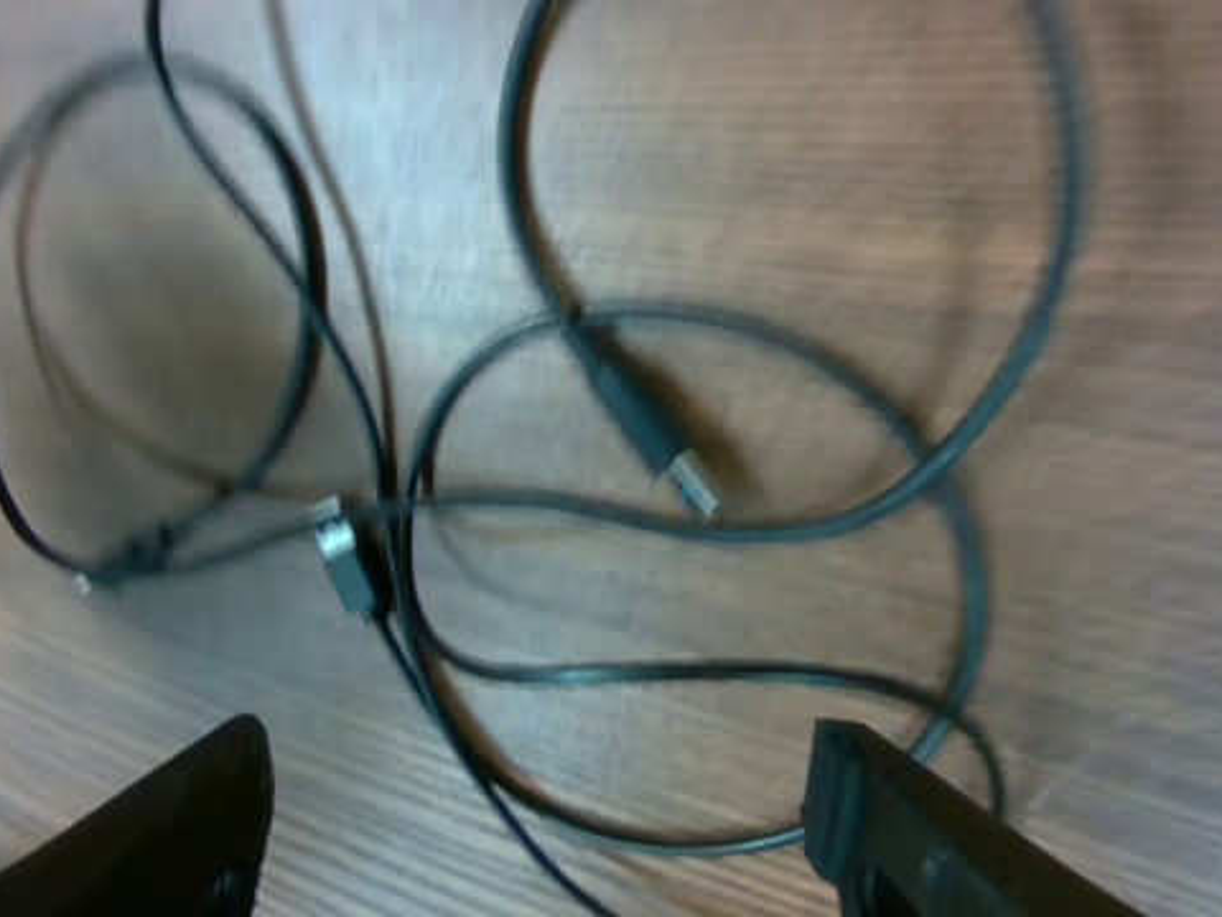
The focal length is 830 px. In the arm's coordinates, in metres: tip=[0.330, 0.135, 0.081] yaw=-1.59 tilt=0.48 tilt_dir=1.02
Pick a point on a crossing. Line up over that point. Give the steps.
Crossing: at (400, 505)
Spot straight below the gripper: (731, 543)
Gap right in the picture ≈ -0.086 m
Gap up in the picture ≈ -0.001 m
Picture right, in the arm's axes = (cos(yaw), sin(yaw)) = (cos(-1.59), sin(-1.59)) = (-0.019, -1.000)
Picture up, in the arm's axes = (-sin(yaw), cos(yaw)) = (1.000, -0.019)
Move = gap right × picture right + gap up × picture up = -0.086 × (-0.019, -1.000) + (-0.001) × (1.000, -0.019) = (0.001, 0.086) m
Goal = tip + move = (0.330, 0.135) + (0.001, 0.086) = (0.331, 0.221) m
Length of the move = √(0.001² + 0.086²) = 0.086 m
Lined up before moving (within 0.02 m)? 0.086 ≥ 0.02, so no
